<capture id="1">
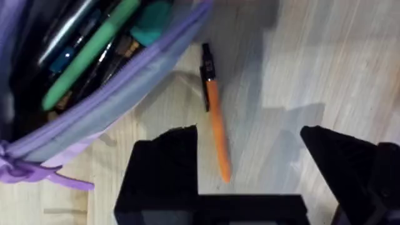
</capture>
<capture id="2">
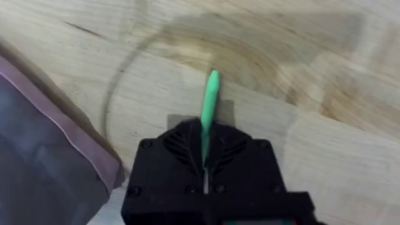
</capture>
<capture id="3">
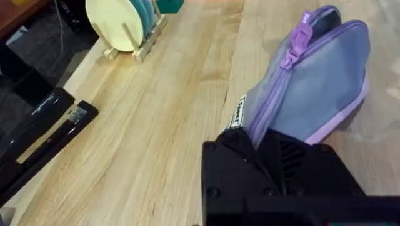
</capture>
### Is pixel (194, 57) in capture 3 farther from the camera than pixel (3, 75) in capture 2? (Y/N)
Y

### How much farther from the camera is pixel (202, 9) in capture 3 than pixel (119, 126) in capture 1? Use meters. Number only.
0.259

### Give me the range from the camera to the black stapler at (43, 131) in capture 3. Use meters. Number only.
0.320

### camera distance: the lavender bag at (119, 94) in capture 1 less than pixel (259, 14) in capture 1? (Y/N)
Y

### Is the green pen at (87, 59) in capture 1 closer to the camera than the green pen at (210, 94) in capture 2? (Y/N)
Y

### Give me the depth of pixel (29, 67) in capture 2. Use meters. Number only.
0.196

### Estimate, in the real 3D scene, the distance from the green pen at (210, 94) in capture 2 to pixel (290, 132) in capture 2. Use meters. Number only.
0.083

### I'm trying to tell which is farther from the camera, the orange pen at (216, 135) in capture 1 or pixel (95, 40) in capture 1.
orange pen at (216, 135) in capture 1

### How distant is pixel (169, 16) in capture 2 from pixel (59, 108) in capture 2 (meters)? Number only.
0.127

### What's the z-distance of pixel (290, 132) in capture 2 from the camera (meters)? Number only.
0.212

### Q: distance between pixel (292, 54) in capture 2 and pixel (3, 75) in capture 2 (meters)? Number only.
0.223

